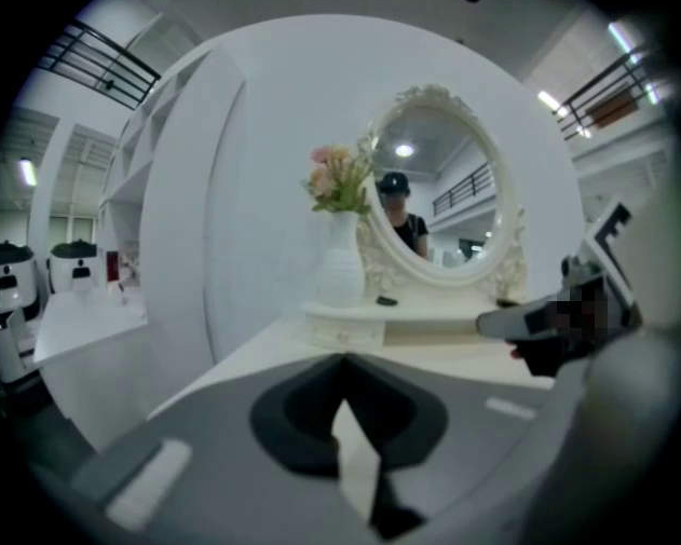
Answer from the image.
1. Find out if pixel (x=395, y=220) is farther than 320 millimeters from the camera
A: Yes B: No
A
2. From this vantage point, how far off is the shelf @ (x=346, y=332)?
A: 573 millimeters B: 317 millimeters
B
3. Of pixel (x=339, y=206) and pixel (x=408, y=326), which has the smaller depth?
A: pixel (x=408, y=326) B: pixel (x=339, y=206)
B
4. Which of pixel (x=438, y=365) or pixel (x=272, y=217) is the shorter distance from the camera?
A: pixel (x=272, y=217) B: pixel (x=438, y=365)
B
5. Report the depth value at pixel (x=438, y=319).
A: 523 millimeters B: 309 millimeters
B
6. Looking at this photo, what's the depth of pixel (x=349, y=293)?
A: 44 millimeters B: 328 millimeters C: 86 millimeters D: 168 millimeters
B
